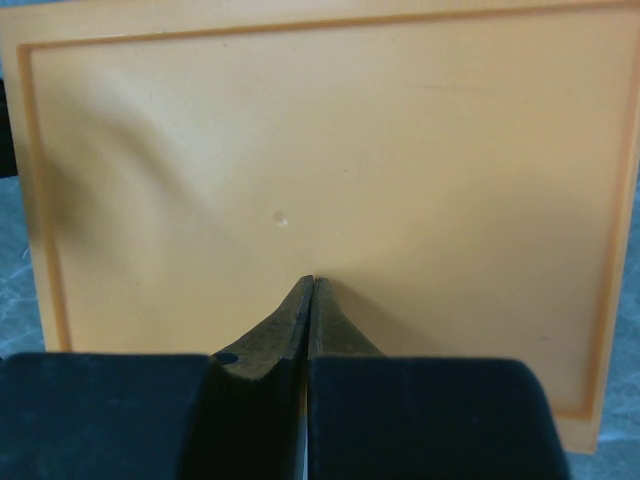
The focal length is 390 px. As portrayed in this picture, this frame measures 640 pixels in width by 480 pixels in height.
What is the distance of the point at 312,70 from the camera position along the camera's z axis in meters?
0.135

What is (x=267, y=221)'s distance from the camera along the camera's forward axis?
0.151 meters

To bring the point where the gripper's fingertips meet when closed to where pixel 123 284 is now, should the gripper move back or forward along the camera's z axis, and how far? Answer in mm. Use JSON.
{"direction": "forward", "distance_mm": 20}

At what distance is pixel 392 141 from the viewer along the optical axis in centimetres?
13.7

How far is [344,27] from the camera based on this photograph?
0.131 meters

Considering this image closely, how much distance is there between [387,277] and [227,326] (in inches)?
2.78

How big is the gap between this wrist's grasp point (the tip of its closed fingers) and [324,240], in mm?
18

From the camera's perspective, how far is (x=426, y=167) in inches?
5.39

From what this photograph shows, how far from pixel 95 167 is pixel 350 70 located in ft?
0.356

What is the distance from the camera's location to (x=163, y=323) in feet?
0.559

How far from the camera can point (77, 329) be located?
0.179m

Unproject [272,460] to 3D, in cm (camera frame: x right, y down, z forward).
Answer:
(-0.9, 3.7, 6.4)

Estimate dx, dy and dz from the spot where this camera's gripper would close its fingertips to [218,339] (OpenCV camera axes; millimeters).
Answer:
(-41, 25, 18)

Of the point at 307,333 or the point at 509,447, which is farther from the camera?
the point at 307,333

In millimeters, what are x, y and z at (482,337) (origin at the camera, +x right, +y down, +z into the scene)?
(58, 38, 148)

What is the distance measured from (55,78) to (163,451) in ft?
0.567

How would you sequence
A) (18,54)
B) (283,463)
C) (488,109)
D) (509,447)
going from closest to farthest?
(509,447)
(283,463)
(488,109)
(18,54)

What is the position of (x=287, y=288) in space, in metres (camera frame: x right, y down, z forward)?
(-0.016, 0.020, 0.157)

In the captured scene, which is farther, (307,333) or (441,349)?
(441,349)

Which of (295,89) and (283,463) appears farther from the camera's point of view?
(295,89)

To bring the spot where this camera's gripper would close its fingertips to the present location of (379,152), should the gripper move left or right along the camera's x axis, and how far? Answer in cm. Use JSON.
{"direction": "right", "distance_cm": 2.3}

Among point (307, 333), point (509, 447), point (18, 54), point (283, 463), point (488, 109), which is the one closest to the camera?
point (509, 447)

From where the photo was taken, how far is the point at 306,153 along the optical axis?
14.3 cm

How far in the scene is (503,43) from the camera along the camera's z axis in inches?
4.87

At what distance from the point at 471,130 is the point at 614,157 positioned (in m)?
0.046

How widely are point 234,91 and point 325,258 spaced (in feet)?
0.229

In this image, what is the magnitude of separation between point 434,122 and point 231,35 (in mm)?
77
